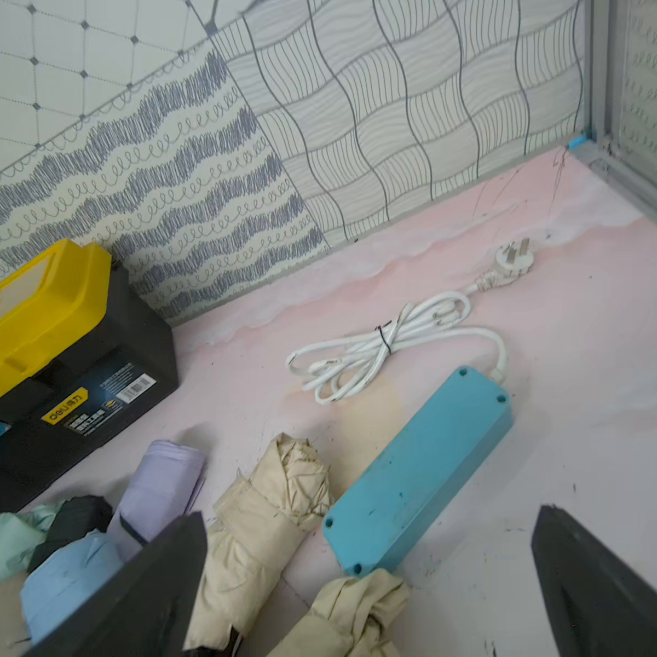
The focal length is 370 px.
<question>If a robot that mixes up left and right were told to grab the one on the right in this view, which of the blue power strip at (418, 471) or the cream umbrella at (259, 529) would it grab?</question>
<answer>The cream umbrella</answer>
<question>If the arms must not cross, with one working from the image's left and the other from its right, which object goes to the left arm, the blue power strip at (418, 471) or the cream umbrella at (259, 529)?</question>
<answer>The cream umbrella</answer>
